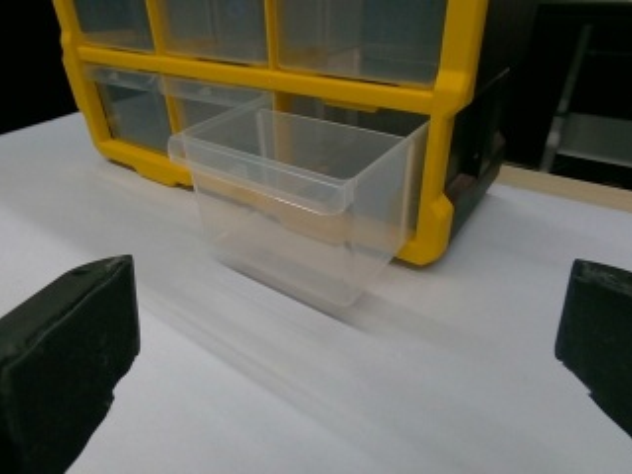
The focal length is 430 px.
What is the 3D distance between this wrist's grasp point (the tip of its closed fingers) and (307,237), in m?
0.12

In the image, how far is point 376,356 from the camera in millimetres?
237

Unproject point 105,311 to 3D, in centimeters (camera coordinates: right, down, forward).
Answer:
(-3.8, 1.3, 7.5)

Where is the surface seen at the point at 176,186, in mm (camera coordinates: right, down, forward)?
(-138, -50, 420)

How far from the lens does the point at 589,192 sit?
43.3 cm

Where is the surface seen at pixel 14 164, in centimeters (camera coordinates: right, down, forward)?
(-34.8, -8.3, 48.2)

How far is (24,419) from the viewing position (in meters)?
0.06

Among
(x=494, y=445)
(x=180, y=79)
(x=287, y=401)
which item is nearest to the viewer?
(x=494, y=445)

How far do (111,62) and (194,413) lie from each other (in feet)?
1.09

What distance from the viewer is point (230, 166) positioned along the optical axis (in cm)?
21.9

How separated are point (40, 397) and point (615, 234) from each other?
37.7cm

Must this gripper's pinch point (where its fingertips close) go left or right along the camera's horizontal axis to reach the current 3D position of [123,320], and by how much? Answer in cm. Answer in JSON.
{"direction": "left", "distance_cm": 4.3}

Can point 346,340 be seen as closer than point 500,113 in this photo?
Yes

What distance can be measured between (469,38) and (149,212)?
0.29 m

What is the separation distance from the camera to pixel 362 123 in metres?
0.29

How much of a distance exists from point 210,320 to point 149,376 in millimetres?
48

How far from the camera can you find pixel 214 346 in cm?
24.6

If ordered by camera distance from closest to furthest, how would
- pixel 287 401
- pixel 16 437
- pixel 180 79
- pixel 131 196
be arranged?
pixel 16 437 < pixel 287 401 < pixel 180 79 < pixel 131 196

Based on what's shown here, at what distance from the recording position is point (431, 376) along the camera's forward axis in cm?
22.4

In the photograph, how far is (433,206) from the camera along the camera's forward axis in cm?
26.9

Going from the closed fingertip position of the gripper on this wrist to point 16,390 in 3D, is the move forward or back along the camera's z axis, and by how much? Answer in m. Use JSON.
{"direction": "back", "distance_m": 0.058}

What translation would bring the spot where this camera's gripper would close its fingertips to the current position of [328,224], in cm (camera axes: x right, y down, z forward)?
(0.1, -1.3, 10.2)

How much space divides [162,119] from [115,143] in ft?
0.31

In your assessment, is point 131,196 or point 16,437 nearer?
point 16,437

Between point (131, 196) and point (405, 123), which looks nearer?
point (405, 123)

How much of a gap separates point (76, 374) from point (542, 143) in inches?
68.04

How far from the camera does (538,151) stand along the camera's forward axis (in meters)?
1.55
